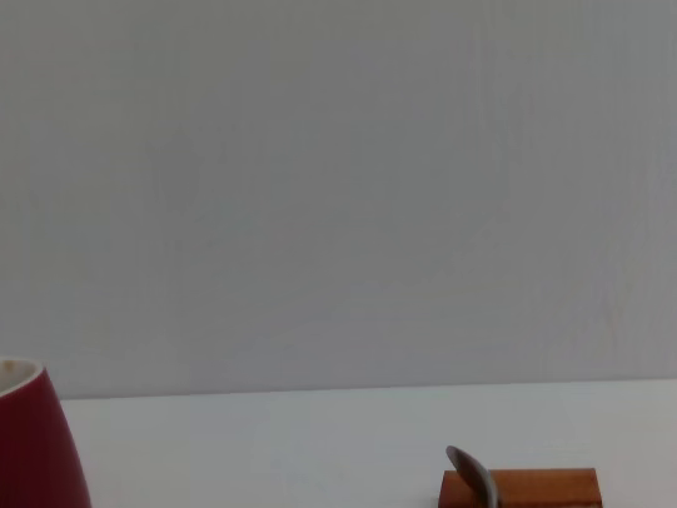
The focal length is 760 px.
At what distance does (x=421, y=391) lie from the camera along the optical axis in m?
0.46

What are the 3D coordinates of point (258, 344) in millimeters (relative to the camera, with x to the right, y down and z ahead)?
(-51, 58, 480)

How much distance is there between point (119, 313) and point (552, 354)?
27.4 cm

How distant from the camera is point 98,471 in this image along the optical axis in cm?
39.9

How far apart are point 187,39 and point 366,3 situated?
0.10 meters

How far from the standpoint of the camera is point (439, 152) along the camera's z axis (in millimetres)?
426

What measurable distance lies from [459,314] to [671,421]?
128mm

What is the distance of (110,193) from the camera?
47.6 cm

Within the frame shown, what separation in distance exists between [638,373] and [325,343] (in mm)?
185

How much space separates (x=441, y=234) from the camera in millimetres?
437

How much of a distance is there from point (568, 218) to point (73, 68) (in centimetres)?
30.2

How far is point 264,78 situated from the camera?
0.43m

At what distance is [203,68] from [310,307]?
154mm

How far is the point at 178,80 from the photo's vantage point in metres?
0.45

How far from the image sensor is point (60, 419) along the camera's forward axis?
0.28 meters

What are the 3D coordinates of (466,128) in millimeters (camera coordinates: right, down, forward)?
(71, -70, 420)

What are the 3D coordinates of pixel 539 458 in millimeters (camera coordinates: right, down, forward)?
(93, 95, 349)

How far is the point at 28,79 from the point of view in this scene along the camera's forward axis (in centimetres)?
46.8
